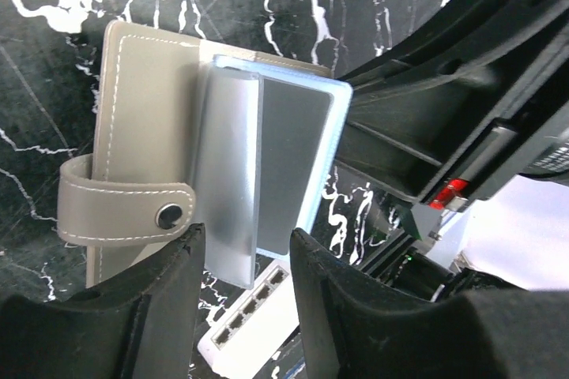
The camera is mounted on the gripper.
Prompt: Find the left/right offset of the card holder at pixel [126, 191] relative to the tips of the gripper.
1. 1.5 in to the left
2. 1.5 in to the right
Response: 1

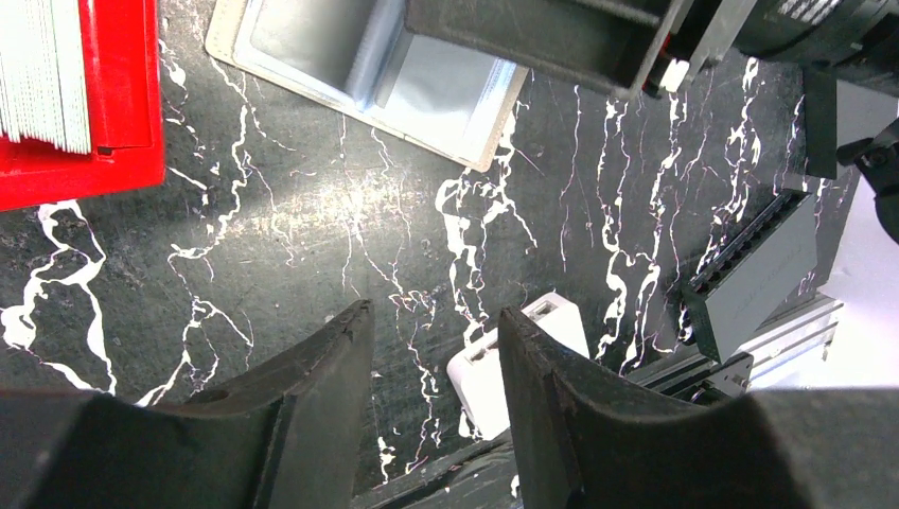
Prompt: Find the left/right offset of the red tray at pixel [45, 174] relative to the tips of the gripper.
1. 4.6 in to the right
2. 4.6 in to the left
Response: 2

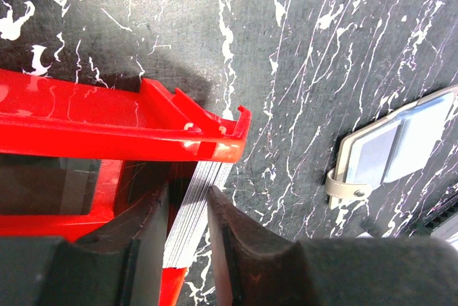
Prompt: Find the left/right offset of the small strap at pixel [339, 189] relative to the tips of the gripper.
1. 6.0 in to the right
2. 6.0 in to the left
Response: 1

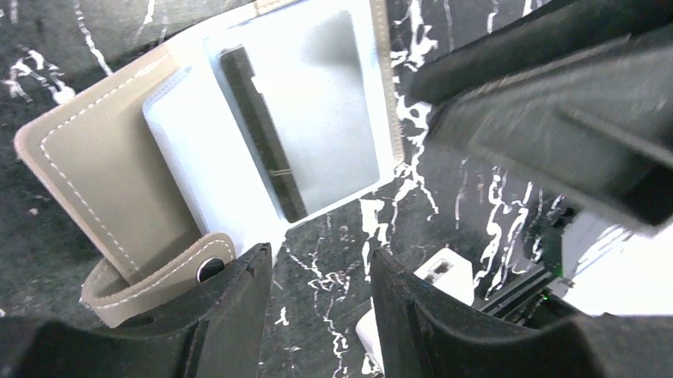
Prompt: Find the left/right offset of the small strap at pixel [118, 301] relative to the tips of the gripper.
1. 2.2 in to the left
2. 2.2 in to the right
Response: 1

